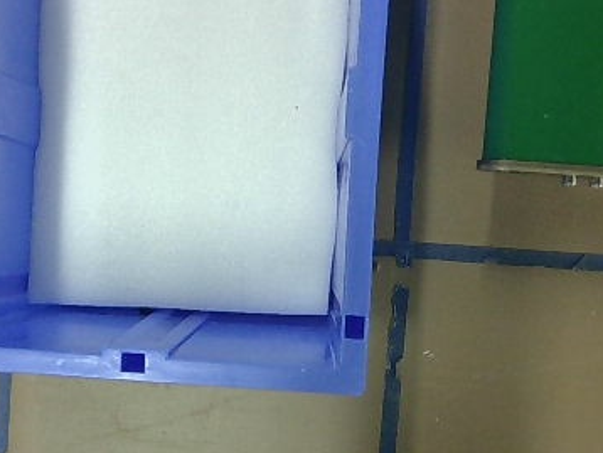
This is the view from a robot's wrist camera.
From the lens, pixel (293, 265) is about 436 mm away.
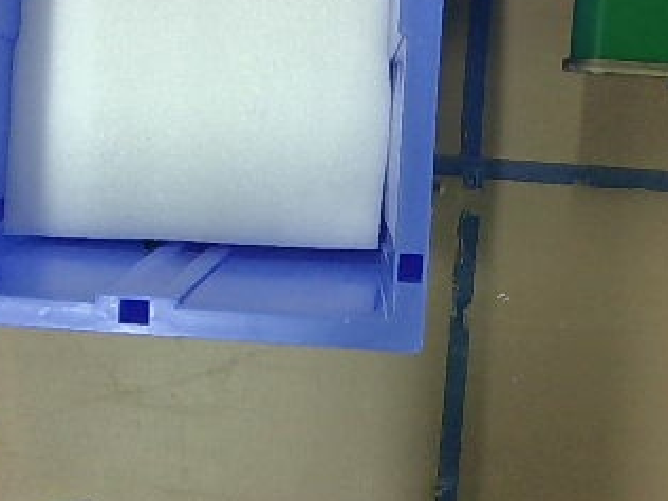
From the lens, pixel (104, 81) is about 437 mm away.
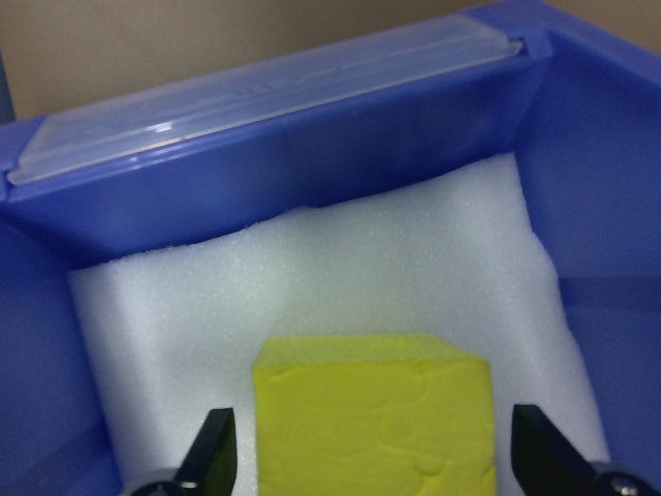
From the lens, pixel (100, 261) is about 174 mm away.
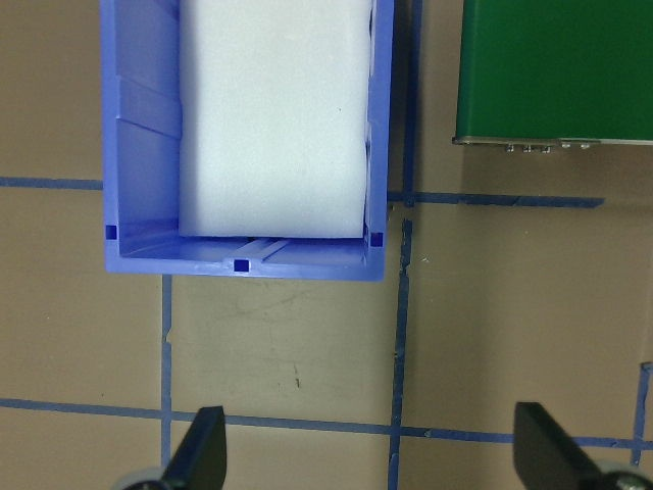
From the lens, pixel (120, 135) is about 339 mm away.
